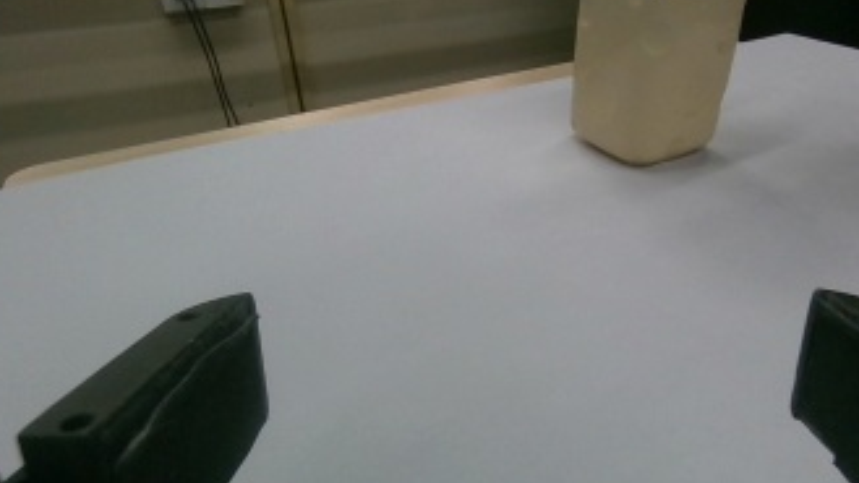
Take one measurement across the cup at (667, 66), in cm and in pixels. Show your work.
True size ≈ 9.7 cm
Opposite edges: (574, 50), (726, 77)
Size in the image = √((726 − 574)² + (77 − 50)²) = 154 px
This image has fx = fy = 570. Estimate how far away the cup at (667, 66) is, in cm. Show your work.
Distance from the camera = focal length × true size / size in the image = 570 × 9.7 / 154 = 35.9 cm
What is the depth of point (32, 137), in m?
1.218
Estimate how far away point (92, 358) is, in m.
0.236
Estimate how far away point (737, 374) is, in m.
0.225
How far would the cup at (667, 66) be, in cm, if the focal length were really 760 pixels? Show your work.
Distance from the camera = focal length × true size / size in the image = 760 × 9.7 / 154 = 47.9 cm
